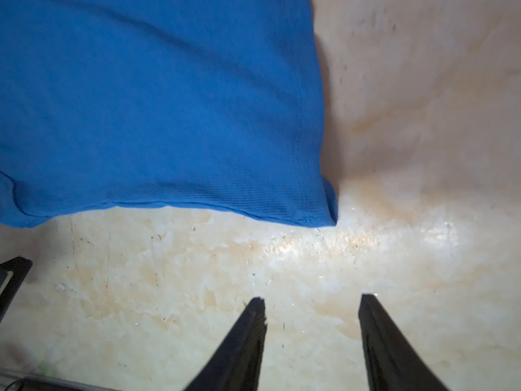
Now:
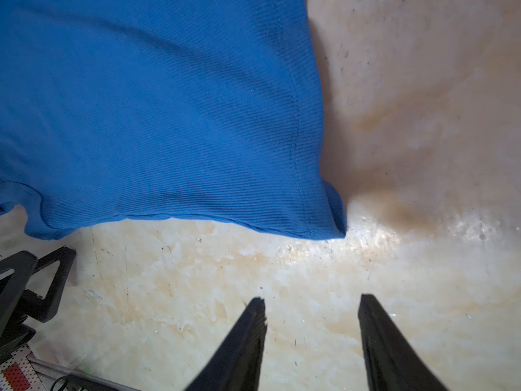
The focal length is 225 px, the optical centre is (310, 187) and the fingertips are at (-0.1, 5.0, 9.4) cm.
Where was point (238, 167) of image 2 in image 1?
[239, 159]
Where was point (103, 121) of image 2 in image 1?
[98, 107]
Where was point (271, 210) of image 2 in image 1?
[270, 199]
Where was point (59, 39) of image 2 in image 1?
[57, 23]
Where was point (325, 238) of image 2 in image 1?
[318, 226]
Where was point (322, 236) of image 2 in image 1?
[317, 224]
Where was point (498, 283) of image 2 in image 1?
[460, 264]
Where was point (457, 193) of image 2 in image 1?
[430, 189]
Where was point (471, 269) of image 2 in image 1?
[439, 253]
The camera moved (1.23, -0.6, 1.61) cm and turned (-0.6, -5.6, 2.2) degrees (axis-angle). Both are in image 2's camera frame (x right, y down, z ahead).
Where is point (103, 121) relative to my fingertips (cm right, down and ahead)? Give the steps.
Match in image 1: (98, 107)
Lens distortion: small
Without the rotation = (98, 107) rotated by (0.6, 5.6, -2.2) degrees = (133, 118)
Shift in x = 133 - 103 = 30 px
Pixels from centre = 133 - 310 = -177 px
Depth = (focal length × move right - pixels from centre × move ahead) / shift = (225 × 1.23 - (-177) × 1.61) / 30 = (276.75 - (-284.97)) / 30 = 561.72 / 30 = 18.7 cm
Right of the camera ≈ -17.3 cm
Down from the camera ≈ -5.1 cm
Offset = (right, down, depth) - fingertips = (-17.3, -5.1, 18.7) - (-0.1, 5.0, 9.4) = (-17.2, -10.1, 9.3) cm
Between the fingers? no
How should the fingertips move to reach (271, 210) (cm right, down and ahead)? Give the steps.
Match in image 1: (270, 199)
Lens distortion: small
Without the rotation = (270, 199) rotated by (0.6, 5.6, -2.2) degrees = (293, 198)
Shift in x = 293 - 271 = 22 px
Pixels from centre = 293 - 310 = -17 px
Depth = (focal length × move right - pixels from centre × move ahead) / shift = (225 × 1.23 - (-17) × 1.61) / 22 = (276.75 - (-27.37)) / 22 = 304.12 / 22 = 13.8 cm
Right of the camera = (x - centre x) × depth / focal length = (271 - 310) × 13.8 / 225 = -2.4 cm
Down from the camera = (y - centre y) × depth / focal length = (210 - 187) × 13.8 / 225 = 1.4 cm
Offset = (right, down, depth) - fingertips = (-2.4, 1.4, 13.8) - (-0.1, 5.0, 9.4) = (-2.3, -3.6, 4.4) cm
Between the fingers? no
